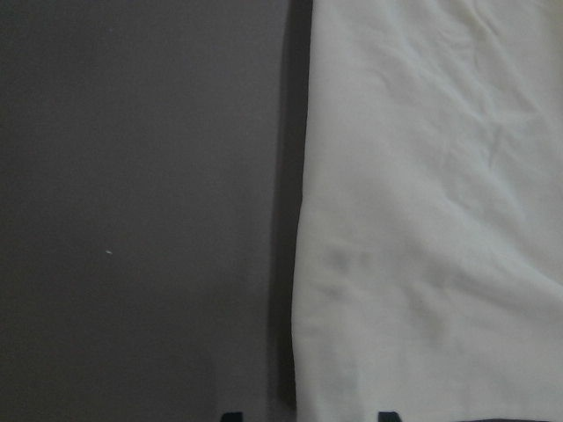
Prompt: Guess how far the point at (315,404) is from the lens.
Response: 0.172 m.

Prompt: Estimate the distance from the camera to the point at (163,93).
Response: 0.174 m.

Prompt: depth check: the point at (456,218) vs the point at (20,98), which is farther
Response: The point at (456,218).

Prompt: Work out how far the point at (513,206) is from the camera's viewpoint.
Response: 0.212 m.

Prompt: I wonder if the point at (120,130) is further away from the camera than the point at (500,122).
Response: No.

